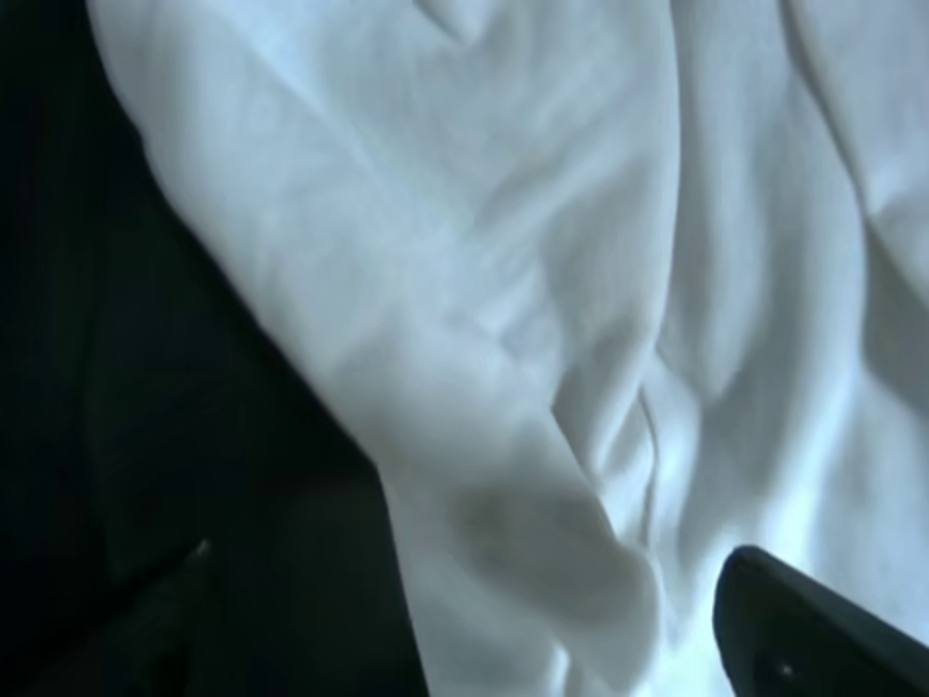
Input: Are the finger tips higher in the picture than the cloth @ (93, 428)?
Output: no
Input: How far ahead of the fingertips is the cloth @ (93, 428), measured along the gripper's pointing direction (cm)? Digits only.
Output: 4.4
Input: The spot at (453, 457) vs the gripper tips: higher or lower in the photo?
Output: higher
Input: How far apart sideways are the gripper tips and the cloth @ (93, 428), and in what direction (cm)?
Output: left by 8.2
